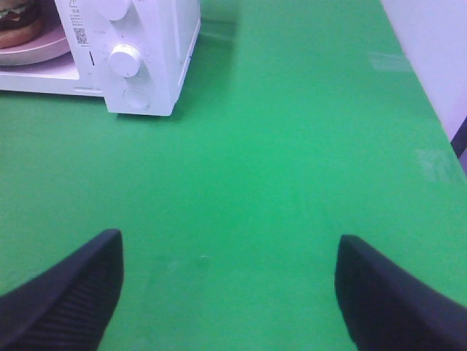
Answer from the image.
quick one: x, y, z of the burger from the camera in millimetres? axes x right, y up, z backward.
(-324, 222, -558)
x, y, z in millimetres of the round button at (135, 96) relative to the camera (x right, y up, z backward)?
(-132, 87, -491)
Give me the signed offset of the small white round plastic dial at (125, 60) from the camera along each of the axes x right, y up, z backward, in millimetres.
(-129, 121, -438)
